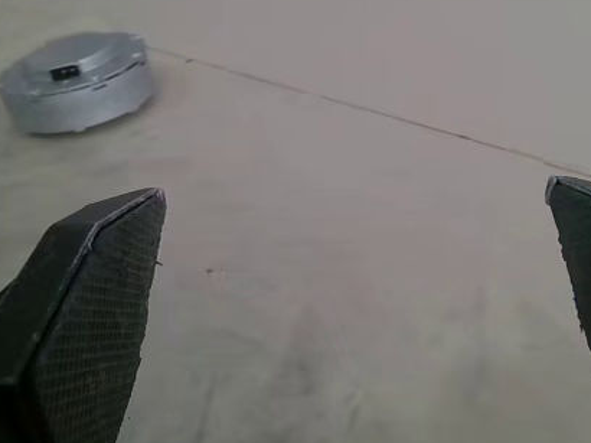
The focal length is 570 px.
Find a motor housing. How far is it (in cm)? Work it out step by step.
Location: (77, 82)
Edge pixels: (4, 106), (148, 58)
Apparent size = sqrt((148 - 4)^2 + (106 - 58)^2) = 152 px
Actual size ≈ 8.9 cm
Depth = focal length * actual size / apparent size = 570 * 8.9 / 152 = 33.4 cm
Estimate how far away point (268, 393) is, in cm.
16.8
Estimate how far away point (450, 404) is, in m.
0.16
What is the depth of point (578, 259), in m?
0.09
